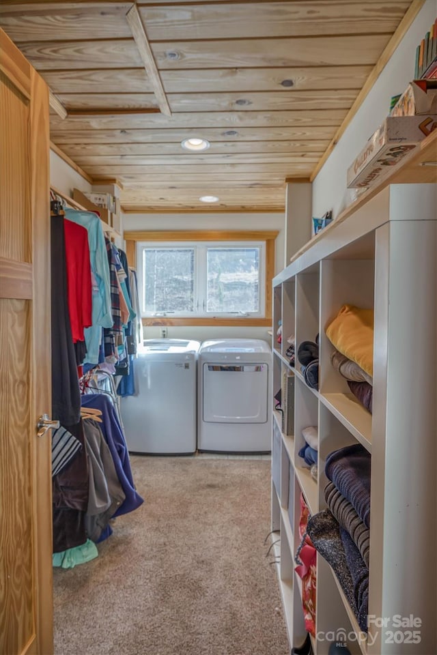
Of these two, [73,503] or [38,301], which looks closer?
[38,301]

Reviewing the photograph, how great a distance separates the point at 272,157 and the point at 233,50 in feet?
3.20

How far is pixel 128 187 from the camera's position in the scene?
2.80m

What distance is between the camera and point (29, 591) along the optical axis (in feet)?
3.22

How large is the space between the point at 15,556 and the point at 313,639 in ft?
3.04

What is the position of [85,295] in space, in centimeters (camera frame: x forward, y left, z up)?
(170, 66, 16)

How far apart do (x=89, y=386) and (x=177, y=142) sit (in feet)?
5.18

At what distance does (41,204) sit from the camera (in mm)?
1047

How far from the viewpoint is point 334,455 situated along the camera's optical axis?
83 centimetres

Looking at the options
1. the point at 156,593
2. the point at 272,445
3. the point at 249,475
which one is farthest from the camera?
the point at 249,475

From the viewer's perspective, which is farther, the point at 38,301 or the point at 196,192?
the point at 196,192

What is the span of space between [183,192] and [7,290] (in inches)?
91.9

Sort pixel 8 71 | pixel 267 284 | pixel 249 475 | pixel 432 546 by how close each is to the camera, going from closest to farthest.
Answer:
1. pixel 432 546
2. pixel 8 71
3. pixel 249 475
4. pixel 267 284

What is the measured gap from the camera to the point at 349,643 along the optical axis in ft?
3.05

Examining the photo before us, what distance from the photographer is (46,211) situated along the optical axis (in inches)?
42.7

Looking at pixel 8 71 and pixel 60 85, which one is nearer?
pixel 8 71

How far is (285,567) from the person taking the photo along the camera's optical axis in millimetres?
1604

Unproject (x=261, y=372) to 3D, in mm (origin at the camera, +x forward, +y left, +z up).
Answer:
(3000, -375, -398)

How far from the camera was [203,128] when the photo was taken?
1810 mm

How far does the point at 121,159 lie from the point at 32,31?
42.5 inches

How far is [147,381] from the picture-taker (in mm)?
2996

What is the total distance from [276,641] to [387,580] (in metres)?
1.22

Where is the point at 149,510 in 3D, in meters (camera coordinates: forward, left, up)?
(2.24, 0.45, -1.19)
